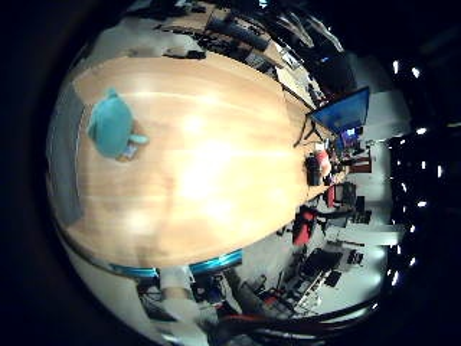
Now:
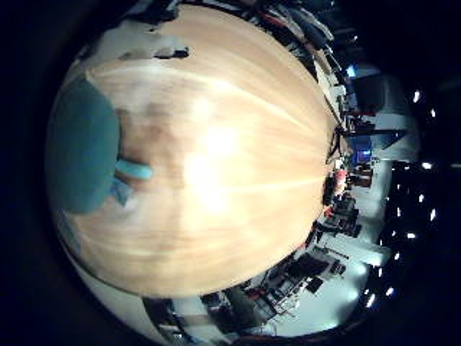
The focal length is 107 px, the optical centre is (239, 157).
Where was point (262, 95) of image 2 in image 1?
[212, 97]
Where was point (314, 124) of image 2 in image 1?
[268, 110]
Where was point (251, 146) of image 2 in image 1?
[205, 125]
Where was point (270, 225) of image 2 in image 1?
[234, 186]
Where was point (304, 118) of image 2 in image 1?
[254, 106]
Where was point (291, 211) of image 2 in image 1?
[256, 178]
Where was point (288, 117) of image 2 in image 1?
[236, 107]
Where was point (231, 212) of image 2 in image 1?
[195, 167]
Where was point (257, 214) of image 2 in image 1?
[217, 172]
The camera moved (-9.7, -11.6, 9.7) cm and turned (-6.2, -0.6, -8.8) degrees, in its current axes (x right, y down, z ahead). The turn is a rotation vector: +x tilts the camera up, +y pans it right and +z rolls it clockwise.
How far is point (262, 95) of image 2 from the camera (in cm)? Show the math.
Match in image 1: (212, 97)
Lens distortion: too large to triangulate
Estimated depth ≈ 19.0 cm
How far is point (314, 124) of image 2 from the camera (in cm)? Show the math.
Match in image 1: (268, 110)
Lens distortion: too large to triangulate
Estimated depth ≈ 31.5 cm
